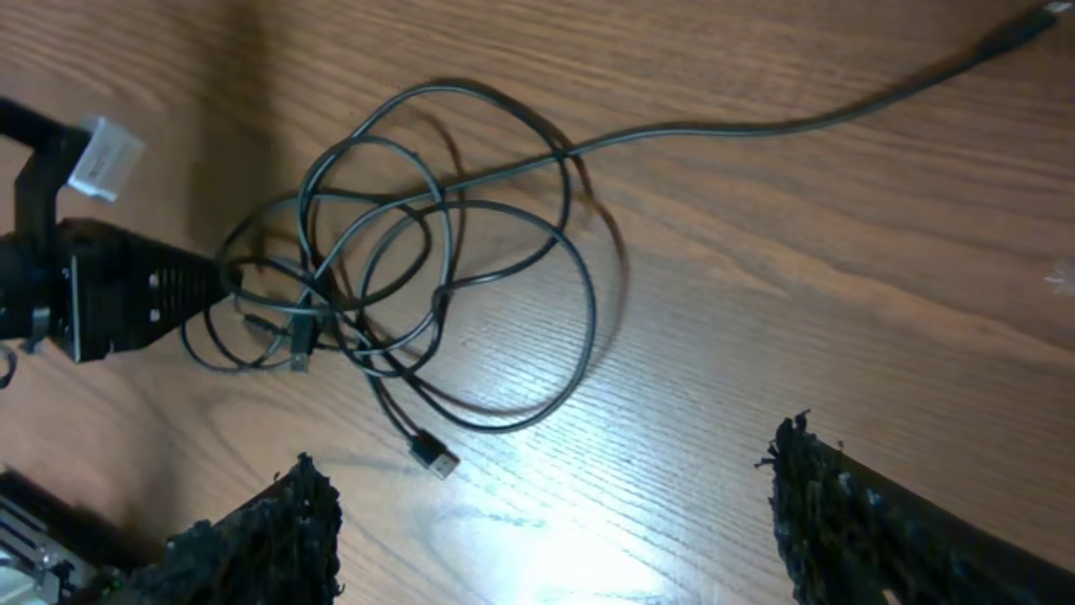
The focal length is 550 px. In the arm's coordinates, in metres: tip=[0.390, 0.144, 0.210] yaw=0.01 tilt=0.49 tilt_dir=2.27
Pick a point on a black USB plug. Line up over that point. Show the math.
Black USB plug: at (430, 452)
Spot straight below the gripper: (663, 343)
Gap right in the image ~ -0.150 m
Gap up in the image ~ -0.082 m
Image right, in the arm's axes = (cos(yaw), sin(yaw)) = (cos(0.01), sin(0.01)) = (1.000, 0.010)
Image up, in the arm's axes = (-sin(yaw), cos(yaw)) = (-0.010, 1.000)
Move = gap right * image right + gap up * image up = -0.150 * (1.000, 0.010) + (-0.082) * (-0.010, 1.000) = (-0.149, -0.084) m
Goal = tip + move = (0.390, 0.144) + (-0.149, -0.084) = (0.241, 0.060) m
Distance to move = sqrt((-0.149)**2 + (-0.084)**2) = 0.171 m
Lined up before the move (within 0.02 m)? 0.171 >= 0.02, so no
